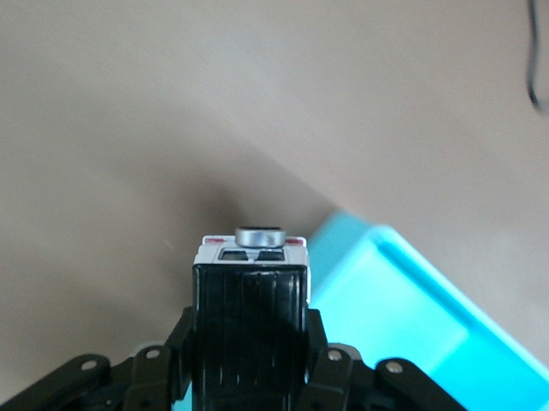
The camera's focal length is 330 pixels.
Input: How far off is pixel (277,117) from whoever took this picture?
Output: Around 30.7 centimeters.
Input: Say how far the jeep near (250,322) is from pixel (67,79).
Output: Around 27.3 centimeters.
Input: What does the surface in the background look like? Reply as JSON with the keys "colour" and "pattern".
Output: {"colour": "beige-grey", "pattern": "plain"}
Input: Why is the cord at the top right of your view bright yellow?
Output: The cord at the top right isn't yellow; it is dark grey or black.
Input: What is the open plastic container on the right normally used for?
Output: holding or storing things
Input: Is pixel (302,360) or pixel (389,21) the nearer one?
Output: Pixel (302,360).
Input: distance from camera to the jeep near (250,322)?
Output: Around 12.8 centimeters.
